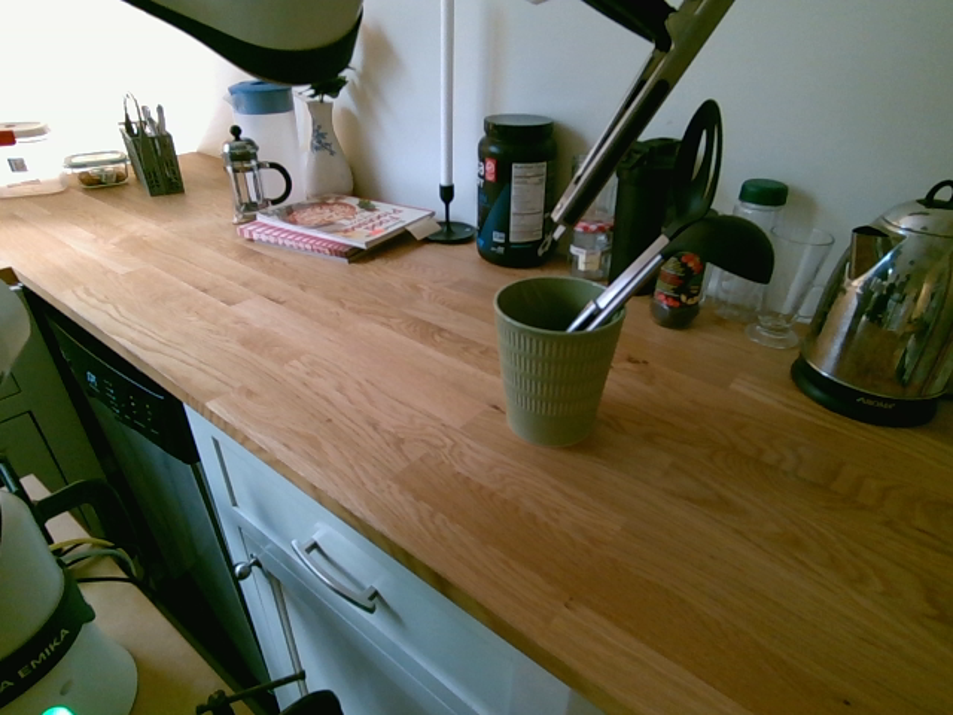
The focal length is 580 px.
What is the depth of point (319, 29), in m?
0.34
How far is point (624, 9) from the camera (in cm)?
43.1
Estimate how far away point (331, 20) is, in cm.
34.2
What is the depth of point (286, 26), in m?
0.33
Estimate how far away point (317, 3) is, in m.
0.33
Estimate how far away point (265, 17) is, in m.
0.33
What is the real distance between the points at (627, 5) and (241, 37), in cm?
27.5
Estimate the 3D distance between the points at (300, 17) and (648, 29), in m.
0.26
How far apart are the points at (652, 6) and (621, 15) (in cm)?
2.3
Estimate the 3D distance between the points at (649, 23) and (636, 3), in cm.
1.9
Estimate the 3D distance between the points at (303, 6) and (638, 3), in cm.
25.0
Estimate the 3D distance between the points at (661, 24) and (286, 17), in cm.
28.2
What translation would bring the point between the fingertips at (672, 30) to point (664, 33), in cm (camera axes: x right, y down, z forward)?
-0.8, 0.7, -0.8
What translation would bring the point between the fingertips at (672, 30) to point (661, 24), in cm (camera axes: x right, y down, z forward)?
-1.2, 0.2, -1.2
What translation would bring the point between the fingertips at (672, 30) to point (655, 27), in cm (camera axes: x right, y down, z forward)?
-1.7, 0.5, -1.3
